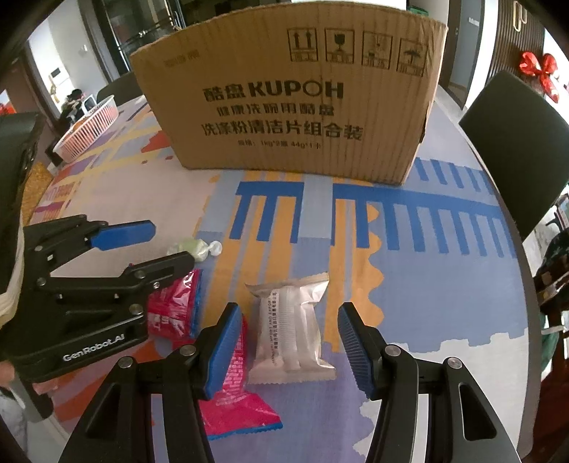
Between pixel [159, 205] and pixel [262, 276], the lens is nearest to pixel [262, 276].
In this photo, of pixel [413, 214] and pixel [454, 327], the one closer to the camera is pixel [454, 327].
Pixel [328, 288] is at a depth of fourteen centimetres.
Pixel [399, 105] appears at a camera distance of eleven centimetres.
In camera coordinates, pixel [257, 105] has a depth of fourteen centimetres.
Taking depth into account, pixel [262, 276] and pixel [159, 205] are fourteen centimetres apart.
